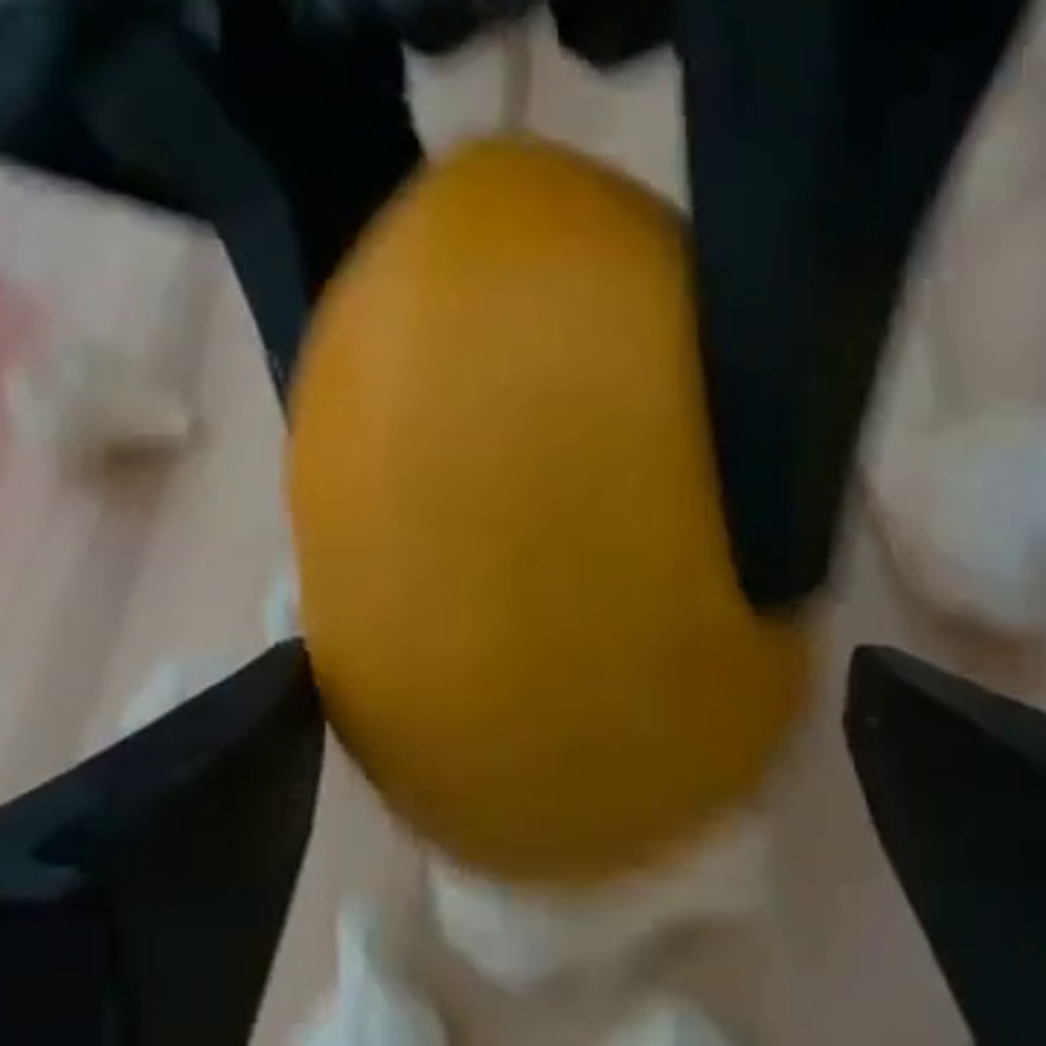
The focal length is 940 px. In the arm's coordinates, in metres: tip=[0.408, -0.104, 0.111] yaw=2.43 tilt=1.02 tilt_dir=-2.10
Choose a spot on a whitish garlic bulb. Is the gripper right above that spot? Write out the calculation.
Whitish garlic bulb: pixel (1006, 495)
Spot straight below the gripper: (721, 933)
Error right in the picture ≈ 0.070 m
Error up in the picture ≈ 0.067 m
Picture right, in the arm's axes = (cos(yaw), sin(yaw)) = (cos(2.43), sin(2.43)) = (-0.757, 0.653)
Picture up, in the arm's axes = (-sin(yaw), cos(yaw)) = (-0.653, -0.757)
Move = error right * picture right + error up * picture up = 0.070 * (-0.757, 0.653) + 0.067 * (-0.653, -0.757) = (-0.097, -0.005) m
Goal = tip + move = (0.408, -0.104) + (-0.097, -0.005) = (0.311, -0.109) m
Length of the move = sqrt((-0.097)^2 + (-0.005)^2) = 0.097 m
Lined up (within 0.02 m)? 0.097 >= 0.02, so no
